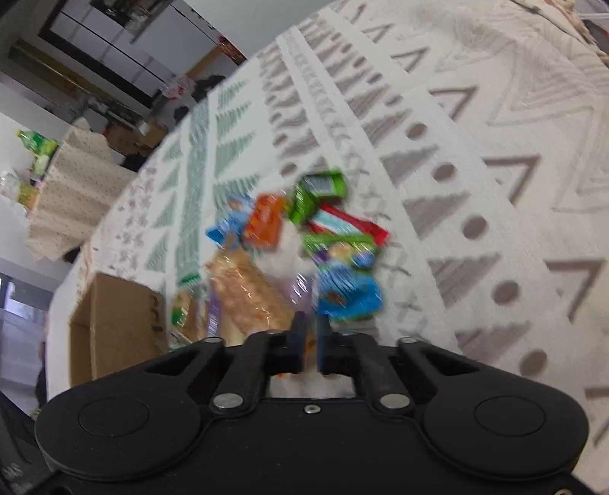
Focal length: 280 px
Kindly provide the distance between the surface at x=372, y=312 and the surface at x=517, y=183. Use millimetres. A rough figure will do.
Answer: 130
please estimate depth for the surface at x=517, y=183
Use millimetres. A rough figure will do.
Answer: 146
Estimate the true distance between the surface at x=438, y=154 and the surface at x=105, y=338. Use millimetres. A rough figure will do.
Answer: 337
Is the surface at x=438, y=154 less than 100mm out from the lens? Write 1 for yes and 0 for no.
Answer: 0
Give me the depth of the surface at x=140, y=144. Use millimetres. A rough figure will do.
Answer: 1762
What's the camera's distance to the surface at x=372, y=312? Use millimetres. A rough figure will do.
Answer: 176
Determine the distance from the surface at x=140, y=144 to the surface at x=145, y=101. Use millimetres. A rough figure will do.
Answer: 1389
